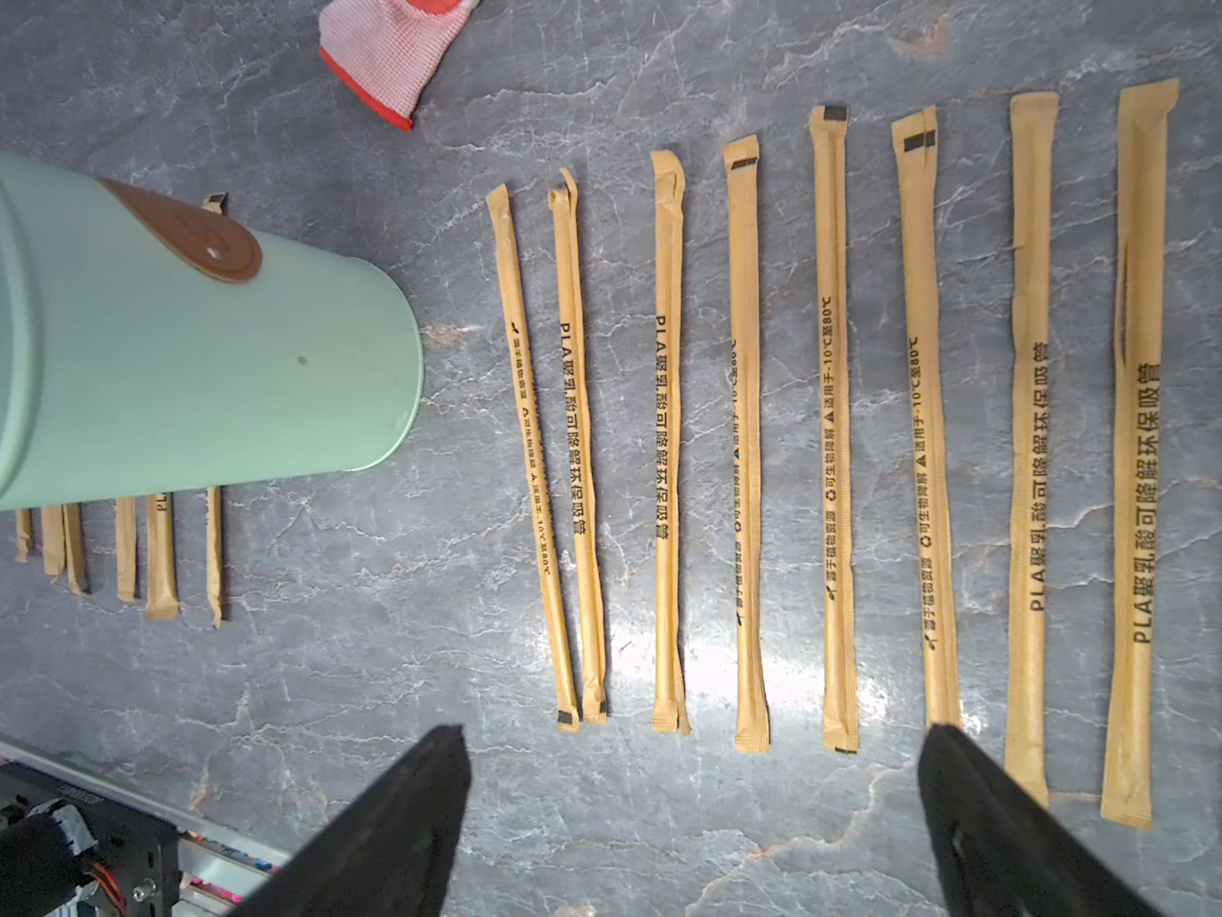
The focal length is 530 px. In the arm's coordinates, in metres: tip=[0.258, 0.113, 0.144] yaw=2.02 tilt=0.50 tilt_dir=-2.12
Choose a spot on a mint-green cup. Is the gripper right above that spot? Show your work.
Mint-green cup: pixel (120, 376)
Going straight down, the gripper lands at: (780, 574)
Error right in the picture ≈ -0.184 m
Error up in the picture ≈ 0.068 m
Picture right, in the arm's axes = (cos(yaw), sin(yaw)) = (cos(2.02), sin(2.02)) = (-0.434, 0.901)
Picture up, in the arm's axes = (-sin(yaw), cos(yaw)) = (-0.901, -0.434)
Move = error right × picture right + error up × picture up = -0.184 × (-0.434, 0.901) + 0.068 × (-0.901, -0.434) = (0.019, -0.195) m
Goal = tip + move = (0.258, 0.113) + (0.019, -0.195) = (0.277, -0.082) m
Length of the move = √(0.019² + (-0.195)²) = 0.196 m
Lined up (within 0.02 m)? 0.196 ≥ 0.02, so no
